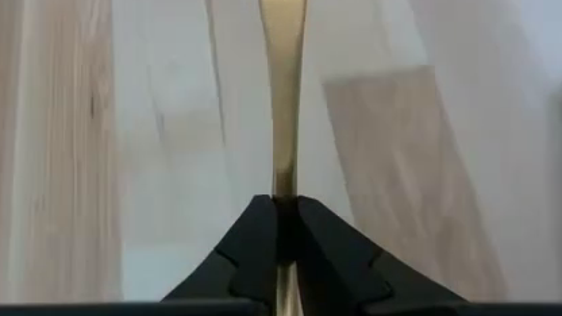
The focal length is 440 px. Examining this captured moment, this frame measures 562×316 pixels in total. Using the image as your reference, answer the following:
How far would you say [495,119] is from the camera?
0.578ft

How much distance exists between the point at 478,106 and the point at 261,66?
3.47 inches

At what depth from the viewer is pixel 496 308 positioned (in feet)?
0.122

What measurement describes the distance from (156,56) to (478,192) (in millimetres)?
140

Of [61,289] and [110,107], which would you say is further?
[110,107]

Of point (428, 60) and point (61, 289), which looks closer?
point (61, 289)

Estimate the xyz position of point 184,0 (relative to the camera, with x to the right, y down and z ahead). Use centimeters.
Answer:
(-4.5, -7.2, 19.5)

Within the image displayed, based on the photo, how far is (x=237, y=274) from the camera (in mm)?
67

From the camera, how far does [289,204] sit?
3.98 inches

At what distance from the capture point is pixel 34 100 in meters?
0.177

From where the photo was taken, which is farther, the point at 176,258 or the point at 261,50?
the point at 261,50

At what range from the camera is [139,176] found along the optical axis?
6.58 inches

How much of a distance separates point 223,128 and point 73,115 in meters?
0.064

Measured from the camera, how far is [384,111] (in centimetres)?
17.7

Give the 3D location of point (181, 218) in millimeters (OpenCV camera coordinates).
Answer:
(-37, 22, 162)

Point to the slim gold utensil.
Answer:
(280,53)

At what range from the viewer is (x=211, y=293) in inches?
2.39

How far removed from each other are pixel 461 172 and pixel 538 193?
1.08 inches
